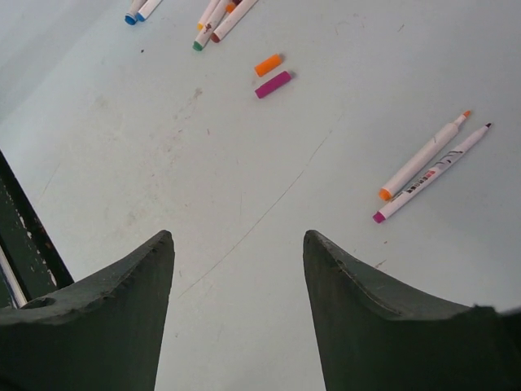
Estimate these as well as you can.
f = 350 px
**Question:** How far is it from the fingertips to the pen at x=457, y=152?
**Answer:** 26.2 cm

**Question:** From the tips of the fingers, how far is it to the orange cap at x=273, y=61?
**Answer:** 30.2 cm

